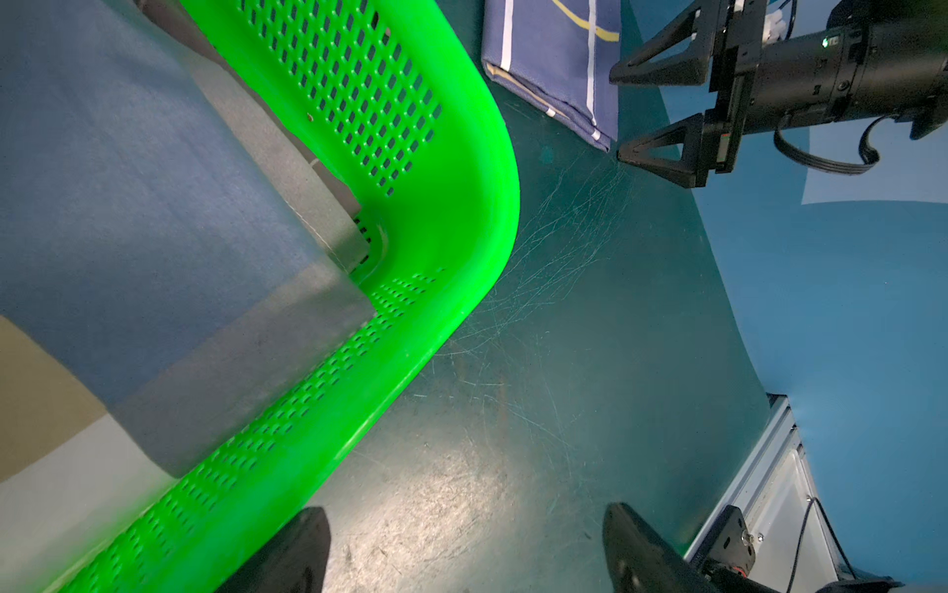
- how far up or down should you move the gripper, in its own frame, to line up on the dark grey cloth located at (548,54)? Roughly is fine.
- Up: 14 cm.
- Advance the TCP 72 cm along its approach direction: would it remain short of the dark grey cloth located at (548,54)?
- Nope.
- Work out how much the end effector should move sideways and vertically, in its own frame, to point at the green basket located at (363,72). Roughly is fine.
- Left: 5 cm and up: 11 cm.
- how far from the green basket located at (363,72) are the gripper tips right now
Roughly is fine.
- Around 18 cm.
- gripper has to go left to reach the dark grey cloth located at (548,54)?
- Nope.
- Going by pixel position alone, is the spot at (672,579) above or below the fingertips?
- Below.
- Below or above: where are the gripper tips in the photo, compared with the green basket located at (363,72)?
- Below.
